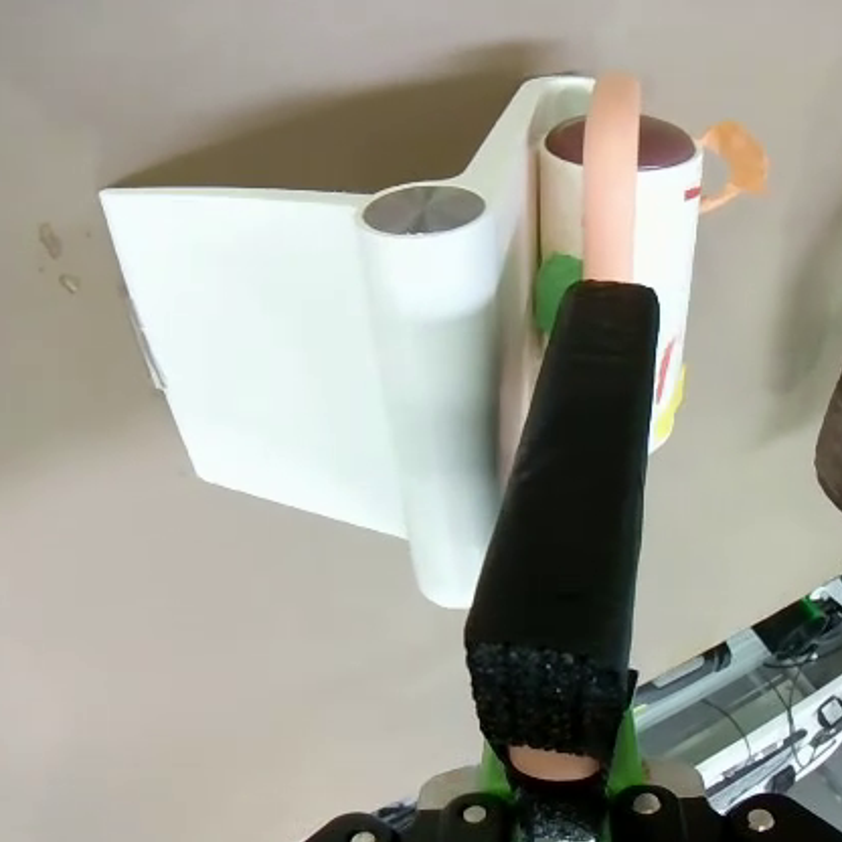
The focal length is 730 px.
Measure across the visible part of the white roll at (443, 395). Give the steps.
Real size: about 2.3 cm
Endpoints: (385, 404), (495, 388)
Size in pixels = sqrt((495 - 385)^2 + (404 - 388)^2) = 111 px
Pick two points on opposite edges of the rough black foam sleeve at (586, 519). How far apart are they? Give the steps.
Real size: about 1.9 cm
Endpoints: (501, 513), (641, 524)
Size in pixels = sqrt((641 - 501)^2 + (524 - 513)^2) = 140 px
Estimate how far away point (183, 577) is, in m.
0.261
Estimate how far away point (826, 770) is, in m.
2.802
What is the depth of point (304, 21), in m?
0.158
